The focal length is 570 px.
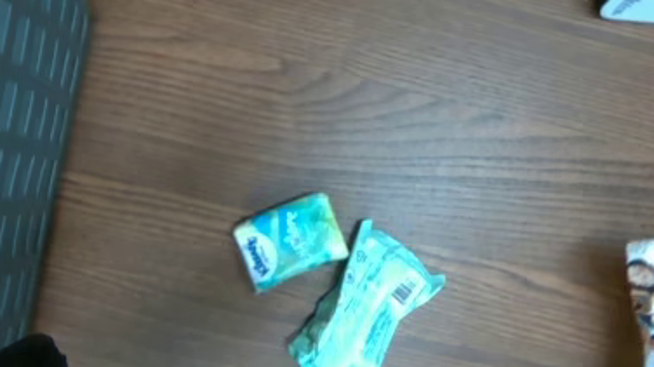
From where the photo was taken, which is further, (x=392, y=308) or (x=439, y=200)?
(x=439, y=200)

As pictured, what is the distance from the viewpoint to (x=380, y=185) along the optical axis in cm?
45.3

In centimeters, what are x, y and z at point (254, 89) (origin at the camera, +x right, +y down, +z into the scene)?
(-5.7, -7.5, 45.2)

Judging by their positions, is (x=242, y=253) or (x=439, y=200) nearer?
(x=242, y=253)

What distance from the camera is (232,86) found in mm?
452

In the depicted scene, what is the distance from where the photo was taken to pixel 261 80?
0.45 m

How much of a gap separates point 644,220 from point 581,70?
0.449 feet

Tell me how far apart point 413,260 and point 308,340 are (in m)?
0.10

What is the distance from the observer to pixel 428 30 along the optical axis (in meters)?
0.46

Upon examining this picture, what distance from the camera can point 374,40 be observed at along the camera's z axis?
0.46m

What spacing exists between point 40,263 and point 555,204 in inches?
15.96

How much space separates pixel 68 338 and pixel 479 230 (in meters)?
0.33

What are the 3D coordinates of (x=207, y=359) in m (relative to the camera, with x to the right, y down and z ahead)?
(-0.091, 0.135, 0.445)

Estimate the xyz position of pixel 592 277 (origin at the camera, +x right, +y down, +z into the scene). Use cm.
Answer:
(22.0, 7.8, 45.6)

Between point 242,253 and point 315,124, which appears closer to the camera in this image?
point 242,253

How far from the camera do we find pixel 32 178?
0.37 metres

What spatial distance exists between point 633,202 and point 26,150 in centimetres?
45.3

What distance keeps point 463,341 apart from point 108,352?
0.28m

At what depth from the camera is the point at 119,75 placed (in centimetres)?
44.9

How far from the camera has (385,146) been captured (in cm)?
45.4

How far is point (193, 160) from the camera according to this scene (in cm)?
44.9
